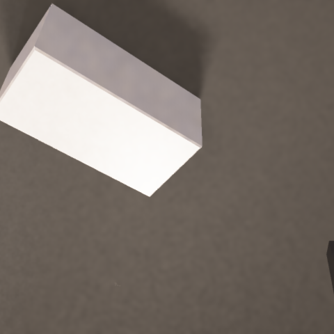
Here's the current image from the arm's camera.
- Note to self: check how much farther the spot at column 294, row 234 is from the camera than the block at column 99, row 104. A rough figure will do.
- Along the depth axis, the spot at column 294, row 234 lies beyond the block at column 99, row 104 by 0.06m.
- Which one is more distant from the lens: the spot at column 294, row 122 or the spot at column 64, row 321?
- Of the pair the spot at column 294, row 122 and the spot at column 64, row 321, the one farther out is the spot at column 64, row 321.
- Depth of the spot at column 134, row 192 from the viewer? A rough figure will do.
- The range from the camera to the spot at column 134, row 192 is 0.17m.
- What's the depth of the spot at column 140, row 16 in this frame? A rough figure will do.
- The spot at column 140, row 16 has a depth from the camera of 0.13m.
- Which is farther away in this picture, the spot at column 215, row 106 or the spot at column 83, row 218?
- Measured from the camera, the farther of the spot at column 215, row 106 and the spot at column 83, row 218 is the spot at column 83, row 218.
